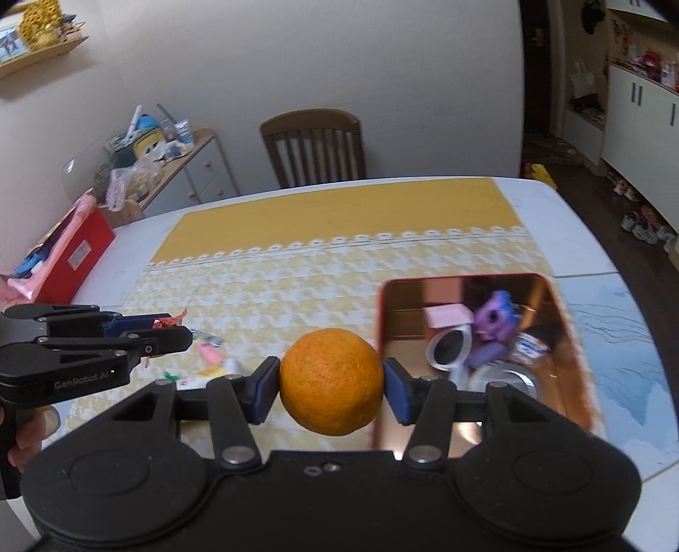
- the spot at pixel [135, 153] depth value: 875 mm
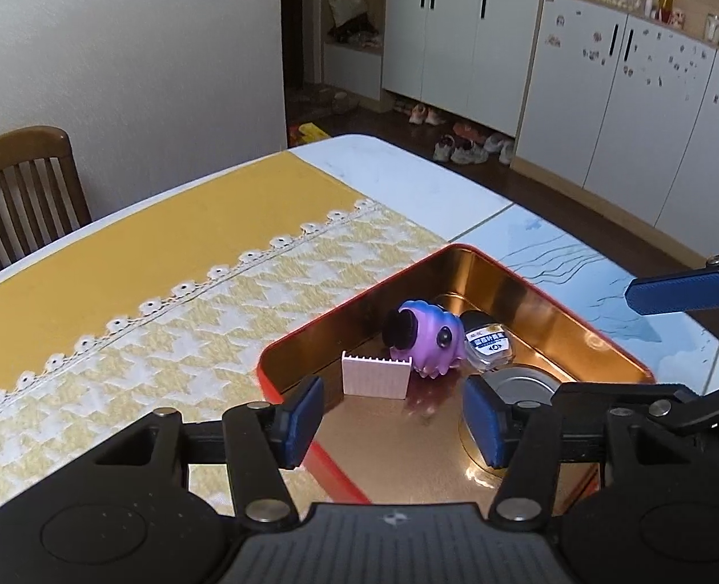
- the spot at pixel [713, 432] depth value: 80 mm
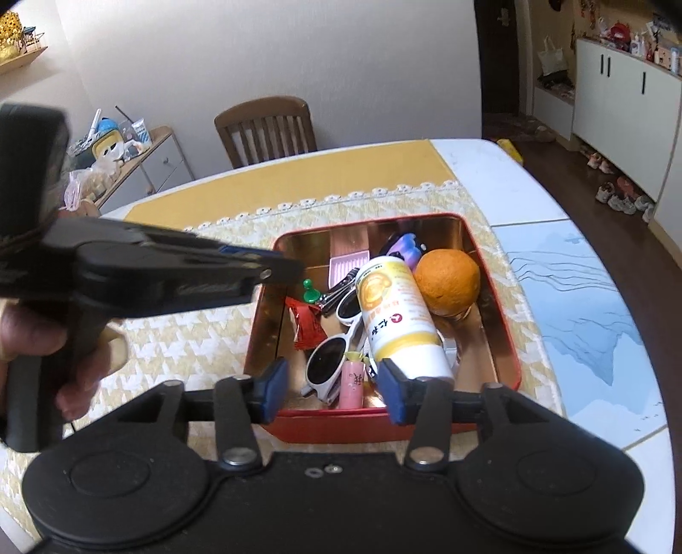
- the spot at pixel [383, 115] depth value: 1123 mm
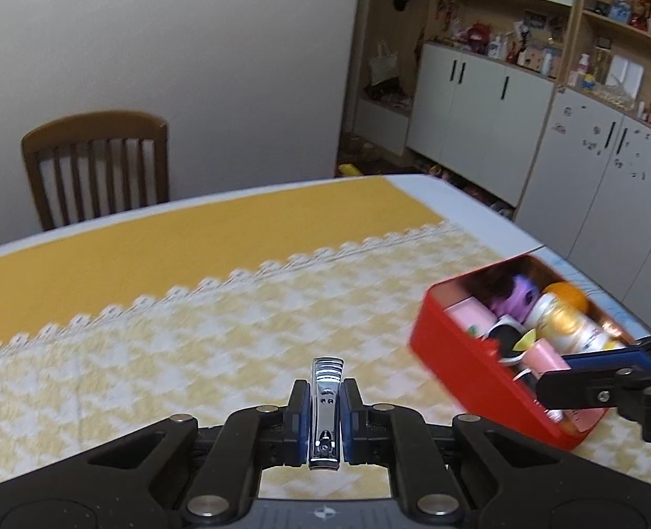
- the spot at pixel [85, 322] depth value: 329 mm
